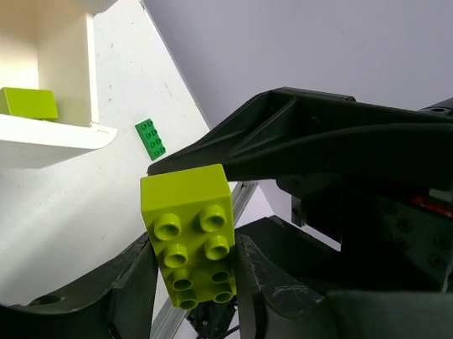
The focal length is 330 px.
Query: If the frame were rotated by two half-turns, where would the yellow-green lego at pixel <186, 204> sit relative to the green brick at pixel <29, 104>, left or right?
Result: Right.
Query: If you read the image row by row starting at the bottom edge, which of the green brick at pixel <29, 104> or the yellow-green lego at pixel <186, 204> comes up first?
Result: The yellow-green lego.
Query: Counting pixel columns from the left edge, does the yellow-green lego at pixel <186, 204> sit in a higher-numbered column than the green brick at pixel <29, 104>?
Result: Yes.
